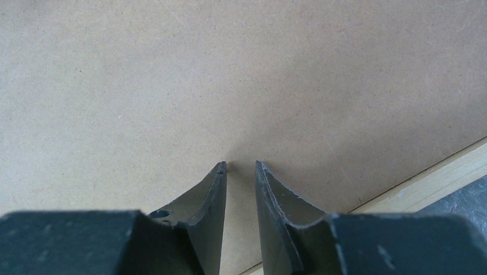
Q1. Check whether the wooden strip at pixel <457, 171> sits less than 60 mm away from the jaw tips. Answer yes or no.
A1. No.

